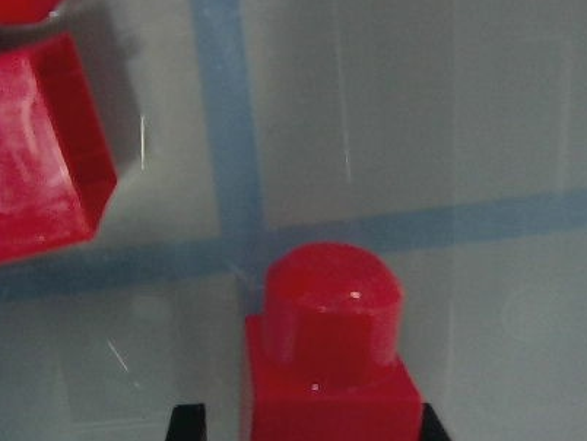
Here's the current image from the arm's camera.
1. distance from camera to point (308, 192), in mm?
176mm
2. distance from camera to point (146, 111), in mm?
162mm
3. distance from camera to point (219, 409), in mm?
197mm
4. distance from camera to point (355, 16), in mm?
161mm
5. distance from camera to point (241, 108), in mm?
165mm
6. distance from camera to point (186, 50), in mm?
157mm
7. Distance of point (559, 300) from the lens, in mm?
200mm
